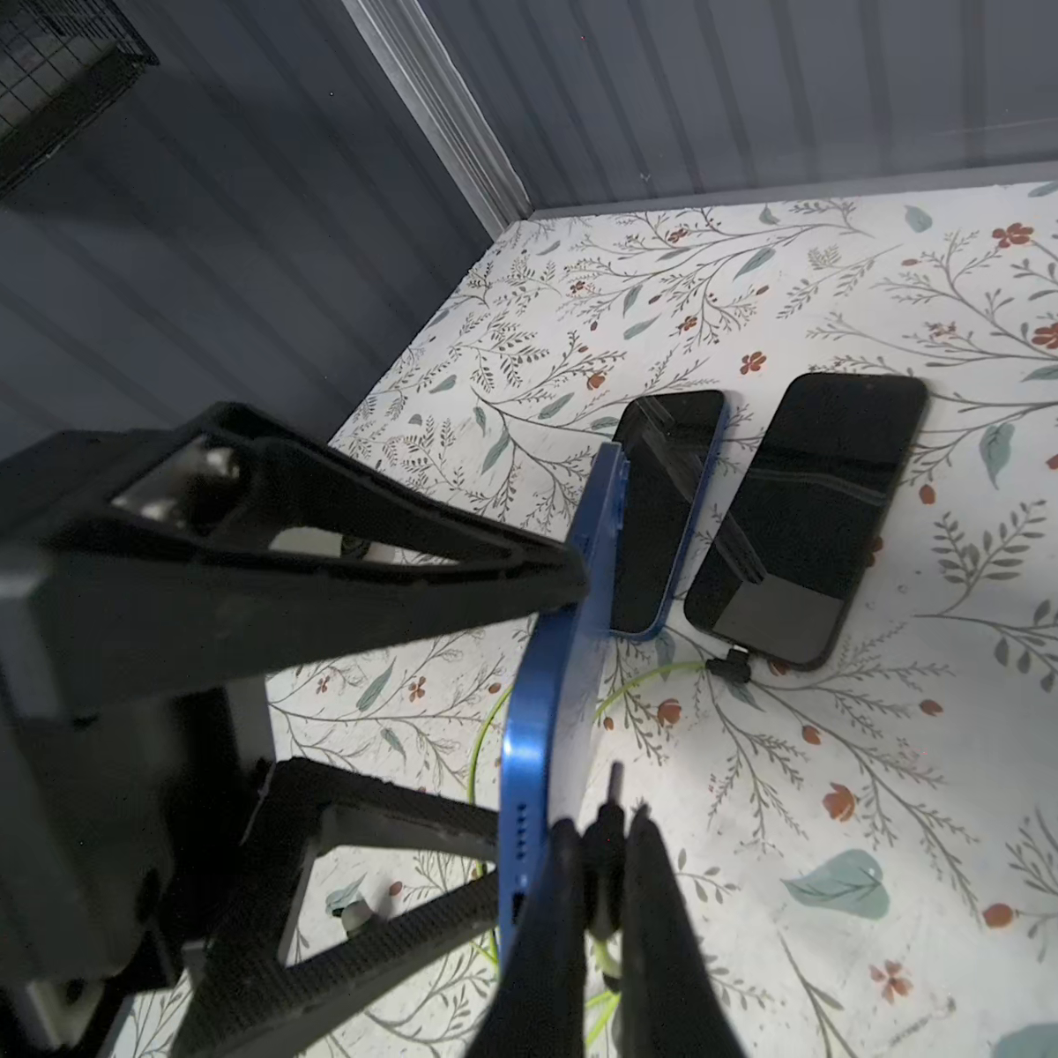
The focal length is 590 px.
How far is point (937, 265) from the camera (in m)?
0.330
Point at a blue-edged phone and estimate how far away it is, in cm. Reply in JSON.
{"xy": [553, 699], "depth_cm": 8.9}
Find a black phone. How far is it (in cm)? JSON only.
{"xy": [782, 567], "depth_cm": 27.2}
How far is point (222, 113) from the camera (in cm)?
51.4
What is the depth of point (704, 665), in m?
0.267
